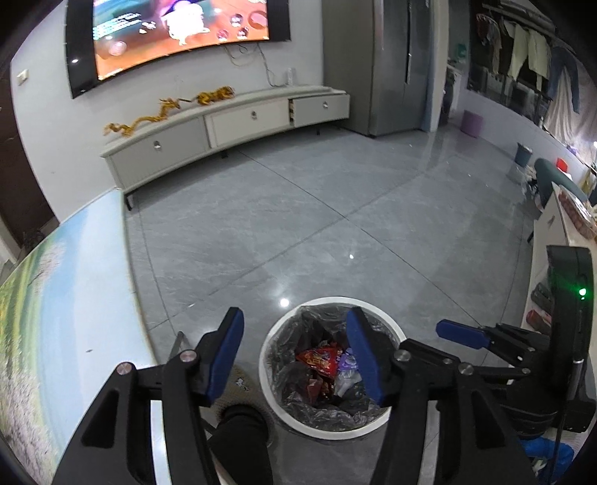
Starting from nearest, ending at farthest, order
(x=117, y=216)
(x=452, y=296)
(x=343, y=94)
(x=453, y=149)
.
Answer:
(x=117, y=216), (x=452, y=296), (x=343, y=94), (x=453, y=149)

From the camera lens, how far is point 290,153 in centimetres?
144.0

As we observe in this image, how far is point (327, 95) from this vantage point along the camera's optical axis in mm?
1411

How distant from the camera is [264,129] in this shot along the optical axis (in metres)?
1.375

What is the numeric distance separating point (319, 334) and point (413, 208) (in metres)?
0.894

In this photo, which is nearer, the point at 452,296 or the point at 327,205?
the point at 452,296

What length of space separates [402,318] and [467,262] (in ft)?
1.473

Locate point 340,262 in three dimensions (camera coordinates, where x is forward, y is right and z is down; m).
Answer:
(0.790, 0.156, 0.039)

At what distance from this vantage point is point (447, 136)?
199.0 centimetres

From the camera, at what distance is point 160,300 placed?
0.694 meters

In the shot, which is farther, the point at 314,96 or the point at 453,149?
the point at 453,149

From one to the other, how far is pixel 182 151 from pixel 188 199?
0.308 m

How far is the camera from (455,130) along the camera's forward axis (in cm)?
234.5

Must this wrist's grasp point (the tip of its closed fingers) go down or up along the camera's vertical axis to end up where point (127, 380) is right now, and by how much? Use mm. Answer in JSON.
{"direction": "down", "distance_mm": 17}

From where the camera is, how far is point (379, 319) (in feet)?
1.205

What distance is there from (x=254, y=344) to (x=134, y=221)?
0.965 m

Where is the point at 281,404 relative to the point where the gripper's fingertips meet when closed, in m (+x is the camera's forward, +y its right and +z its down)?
(0.139, -0.019, 0.180)

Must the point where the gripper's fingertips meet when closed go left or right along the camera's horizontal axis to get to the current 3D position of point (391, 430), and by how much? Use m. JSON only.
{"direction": "right", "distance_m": 0.031}

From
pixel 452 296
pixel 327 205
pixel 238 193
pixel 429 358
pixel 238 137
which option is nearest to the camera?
pixel 429 358

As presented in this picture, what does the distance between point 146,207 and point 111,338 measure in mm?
1224

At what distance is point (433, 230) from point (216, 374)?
105.3 centimetres

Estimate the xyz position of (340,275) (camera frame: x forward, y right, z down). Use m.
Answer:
(0.754, 0.150, 0.080)

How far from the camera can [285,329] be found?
1.160ft

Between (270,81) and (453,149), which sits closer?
(270,81)

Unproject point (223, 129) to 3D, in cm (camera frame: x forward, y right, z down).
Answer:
(120.8, -43.8, -74.4)

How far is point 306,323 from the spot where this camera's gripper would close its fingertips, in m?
0.260

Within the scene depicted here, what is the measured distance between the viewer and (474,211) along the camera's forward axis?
100.6 cm
